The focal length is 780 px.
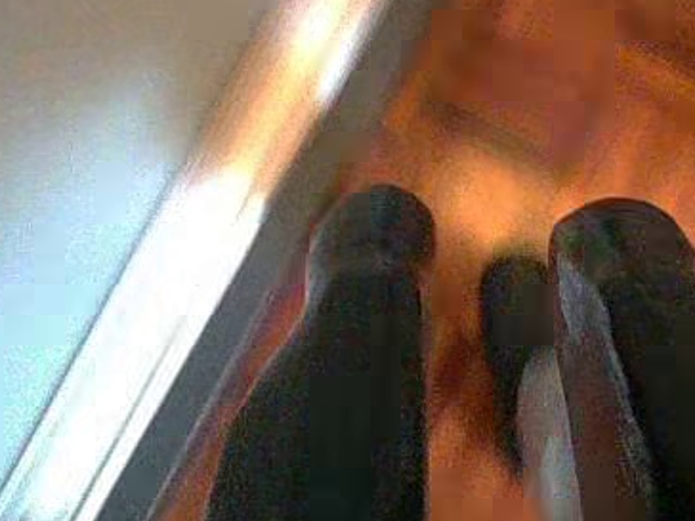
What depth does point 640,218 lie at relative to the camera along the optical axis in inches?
3.63

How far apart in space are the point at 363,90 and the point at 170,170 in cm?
17.4

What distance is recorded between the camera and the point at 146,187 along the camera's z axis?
0.554 metres

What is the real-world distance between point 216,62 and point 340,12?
0.127 meters

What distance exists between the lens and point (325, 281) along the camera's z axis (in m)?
0.086

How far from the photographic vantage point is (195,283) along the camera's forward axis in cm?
63.3

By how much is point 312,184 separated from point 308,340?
1.878 feet

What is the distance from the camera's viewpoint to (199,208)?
618 millimetres

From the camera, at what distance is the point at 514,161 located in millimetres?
670

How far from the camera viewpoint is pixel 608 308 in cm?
7.6

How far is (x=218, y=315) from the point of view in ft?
2.121

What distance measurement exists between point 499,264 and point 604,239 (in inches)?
22.82

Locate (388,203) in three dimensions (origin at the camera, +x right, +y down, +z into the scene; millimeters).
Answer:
(5, -7, 101)

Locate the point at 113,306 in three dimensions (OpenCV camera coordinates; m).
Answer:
(-0.171, 0.032, 0.605)

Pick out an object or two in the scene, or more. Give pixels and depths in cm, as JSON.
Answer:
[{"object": "parquet floor", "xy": [663, 60], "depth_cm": 65.9}]
